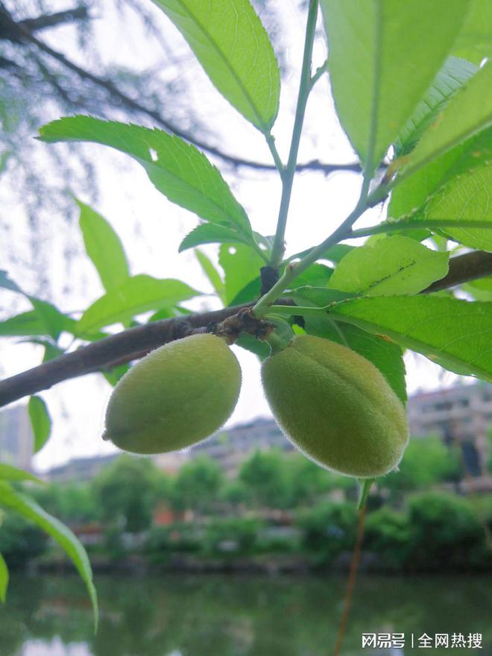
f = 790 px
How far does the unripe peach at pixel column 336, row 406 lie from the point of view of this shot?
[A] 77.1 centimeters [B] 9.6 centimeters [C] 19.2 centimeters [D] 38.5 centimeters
C
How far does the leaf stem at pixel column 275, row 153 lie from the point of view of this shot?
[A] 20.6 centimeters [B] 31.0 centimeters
A
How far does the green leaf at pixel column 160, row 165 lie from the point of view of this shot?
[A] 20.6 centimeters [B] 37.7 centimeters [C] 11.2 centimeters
A
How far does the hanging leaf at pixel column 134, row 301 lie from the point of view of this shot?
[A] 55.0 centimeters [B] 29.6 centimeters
B
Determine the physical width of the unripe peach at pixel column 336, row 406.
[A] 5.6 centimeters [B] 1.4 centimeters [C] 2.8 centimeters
C
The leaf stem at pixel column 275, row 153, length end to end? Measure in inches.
0.5 inches
